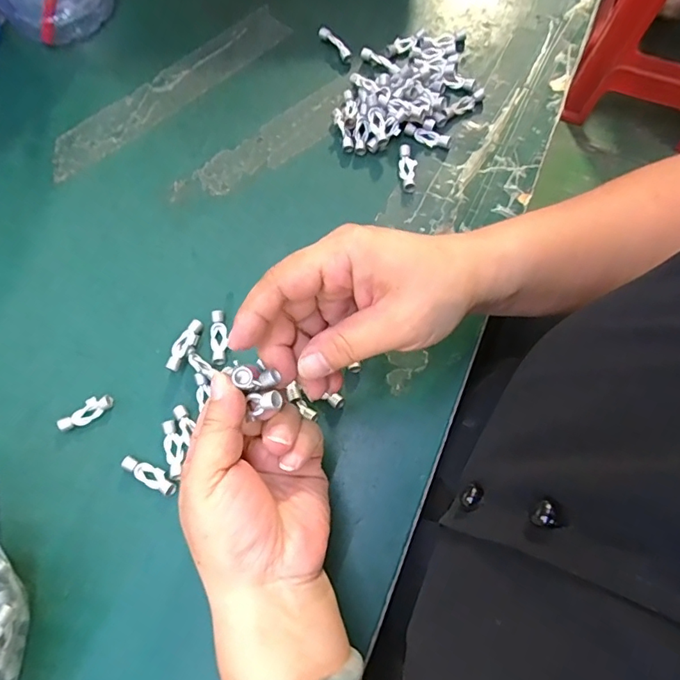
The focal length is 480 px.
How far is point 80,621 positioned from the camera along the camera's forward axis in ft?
0.940

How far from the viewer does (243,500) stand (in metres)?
0.215

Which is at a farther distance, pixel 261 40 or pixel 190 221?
pixel 261 40

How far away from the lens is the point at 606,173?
121.6 cm

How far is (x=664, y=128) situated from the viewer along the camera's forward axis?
3.811 ft

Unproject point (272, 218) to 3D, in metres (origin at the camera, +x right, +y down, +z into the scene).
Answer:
(-0.051, -0.091, 0.363)

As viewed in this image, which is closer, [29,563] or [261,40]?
[29,563]

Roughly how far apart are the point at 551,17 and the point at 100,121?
387mm

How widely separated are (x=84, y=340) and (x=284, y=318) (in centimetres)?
18.4

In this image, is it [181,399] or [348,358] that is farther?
[181,399]

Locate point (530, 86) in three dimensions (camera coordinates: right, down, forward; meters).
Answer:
(0.153, -0.203, 0.386)

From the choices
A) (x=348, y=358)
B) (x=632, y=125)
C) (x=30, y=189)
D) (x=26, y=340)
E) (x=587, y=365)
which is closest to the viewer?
(x=587, y=365)

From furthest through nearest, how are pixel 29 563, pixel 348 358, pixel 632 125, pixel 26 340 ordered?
1. pixel 632 125
2. pixel 26 340
3. pixel 29 563
4. pixel 348 358

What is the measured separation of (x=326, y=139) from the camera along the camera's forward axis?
1.248 ft

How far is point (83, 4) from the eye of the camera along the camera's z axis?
16.87 inches

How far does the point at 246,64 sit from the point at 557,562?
0.425 m

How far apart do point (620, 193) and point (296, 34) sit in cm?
30.0

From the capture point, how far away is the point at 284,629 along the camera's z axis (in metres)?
0.211

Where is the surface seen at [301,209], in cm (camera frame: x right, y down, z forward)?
(-2.9, -9.9, 36.5)

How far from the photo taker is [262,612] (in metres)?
0.211

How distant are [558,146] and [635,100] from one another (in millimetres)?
182

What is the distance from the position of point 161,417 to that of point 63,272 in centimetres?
14.0

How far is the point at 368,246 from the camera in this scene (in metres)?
0.220
